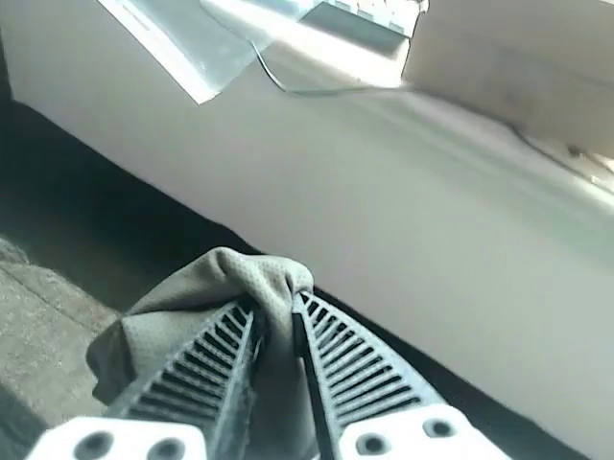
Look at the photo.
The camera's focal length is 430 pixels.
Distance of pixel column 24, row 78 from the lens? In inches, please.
24.1 inches

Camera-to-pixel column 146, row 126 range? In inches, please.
21.5 inches

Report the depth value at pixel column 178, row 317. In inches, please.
5.1 inches

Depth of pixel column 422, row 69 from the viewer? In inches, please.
16.0 inches

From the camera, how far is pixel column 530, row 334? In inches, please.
17.2 inches

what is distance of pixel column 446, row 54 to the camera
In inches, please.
15.4 inches

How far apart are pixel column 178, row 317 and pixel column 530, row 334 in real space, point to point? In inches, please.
16.3 inches

